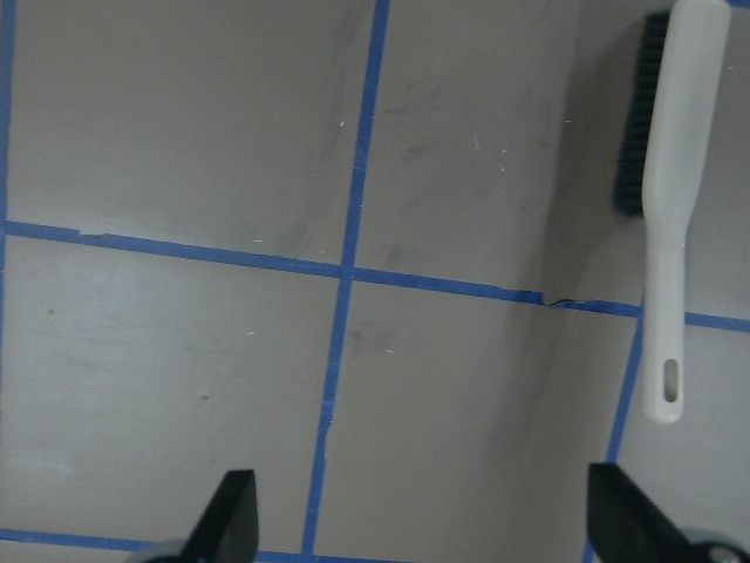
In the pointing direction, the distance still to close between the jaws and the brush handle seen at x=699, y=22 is two hundred four millimetres.
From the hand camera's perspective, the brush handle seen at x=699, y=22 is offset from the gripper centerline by two hundred two millimetres up.
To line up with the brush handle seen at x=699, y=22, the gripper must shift right.
